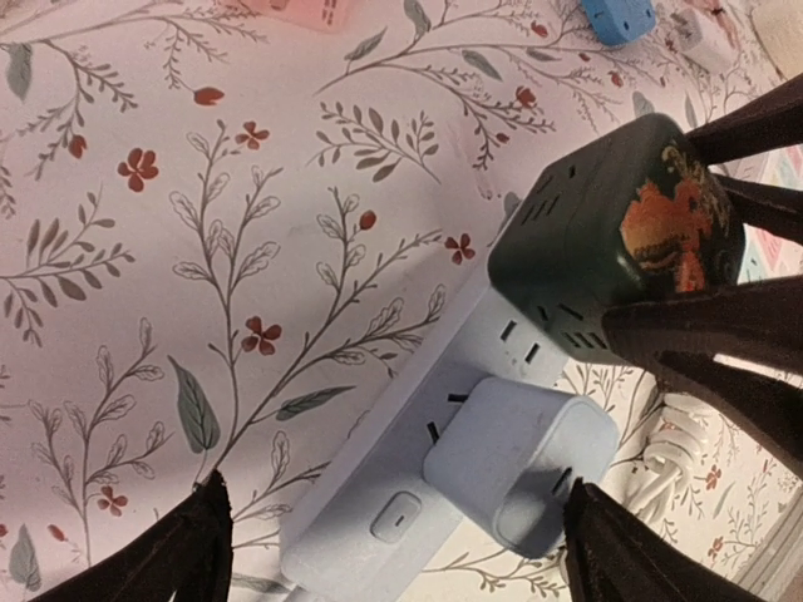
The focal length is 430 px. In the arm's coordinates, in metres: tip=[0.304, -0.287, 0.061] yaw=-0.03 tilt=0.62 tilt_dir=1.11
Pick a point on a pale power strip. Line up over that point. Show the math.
Pale power strip: at (365, 492)
Going straight down, the gripper lands at: (372, 477)
Error right in the image ~ -0.002 m
Error up in the image ~ -0.005 m
Image right, in the arm's axes = (cos(yaw), sin(yaw)) = (cos(-0.03), sin(-0.03)) = (1.000, -0.030)
Image up, in the arm's axes = (-sin(yaw), cos(yaw)) = (0.030, 1.000)
Move = error right * image right + error up * image up = -0.002 * (1.000, -0.030) + (-0.005) * (0.030, 1.000) = (-0.002, -0.005) m
New position = tip + move = (0.304, -0.287) + (-0.002, -0.005) = (0.302, -0.292) m
Length of the move = sqrt((-0.002)**2 + (-0.005)**2) = 0.005 m
Lined up to begin with (within 0.02 m)? 0.005 < 0.02, so yes
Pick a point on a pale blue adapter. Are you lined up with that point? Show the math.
Pale blue adapter: at (520, 465)
Going straight down, the gripper lands at: (372, 477)
Error right in the image ~ 0.026 m
Error up in the image ~ 0.012 m
Image right, in the arm's axes = (cos(yaw), sin(yaw)) = (cos(-0.03), sin(-0.03)) = (1.000, -0.030)
Image up, in the arm's axes = (-sin(yaw), cos(yaw)) = (0.030, 1.000)
Move = error right * image right + error up * image up = 0.026 * (1.000, -0.030) + 0.012 * (0.030, 1.000) = (0.026, 0.011) m
New position = tip + move = (0.304, -0.287) + (0.026, 0.011) = (0.330, -0.276) m
Length of the move = sqrt(0.026**2 + 0.011**2) = 0.028 m
Lined up (within 0.02 m)? 0.028 >= 0.02, so no
